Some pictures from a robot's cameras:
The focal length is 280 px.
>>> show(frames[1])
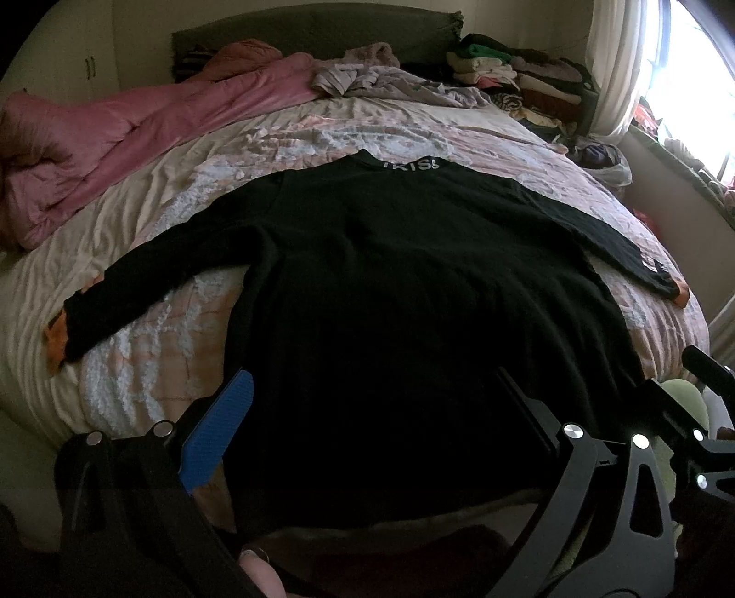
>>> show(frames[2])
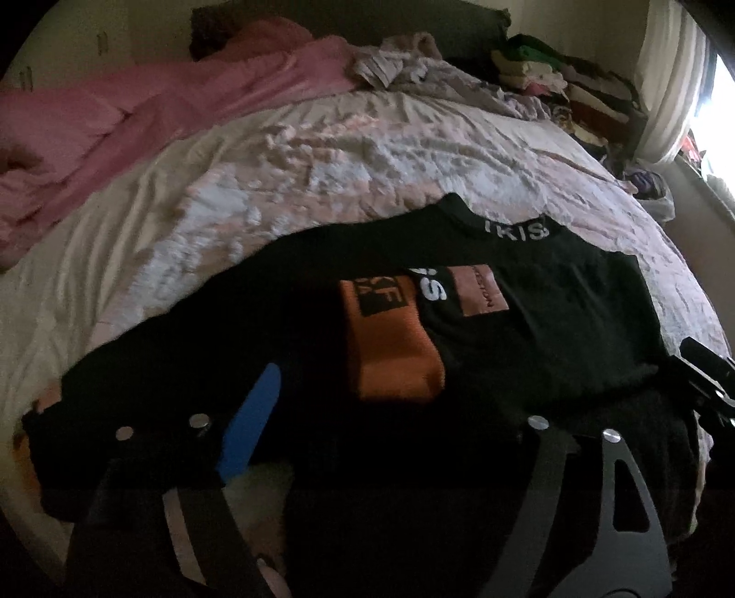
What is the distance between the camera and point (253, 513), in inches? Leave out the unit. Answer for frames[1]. 5.3
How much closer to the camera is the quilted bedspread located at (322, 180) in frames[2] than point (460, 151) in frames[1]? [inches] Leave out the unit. 7.8
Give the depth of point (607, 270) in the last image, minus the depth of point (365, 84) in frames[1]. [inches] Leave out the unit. -25.1
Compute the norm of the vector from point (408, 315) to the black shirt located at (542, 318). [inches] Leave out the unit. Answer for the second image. 4.5
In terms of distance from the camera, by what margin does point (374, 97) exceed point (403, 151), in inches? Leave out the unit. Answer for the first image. 15.7
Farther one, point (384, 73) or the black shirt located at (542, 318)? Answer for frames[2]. point (384, 73)
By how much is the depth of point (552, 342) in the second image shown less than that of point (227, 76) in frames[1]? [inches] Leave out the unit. 37.5
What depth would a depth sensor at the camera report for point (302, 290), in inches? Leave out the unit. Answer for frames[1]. 9.0
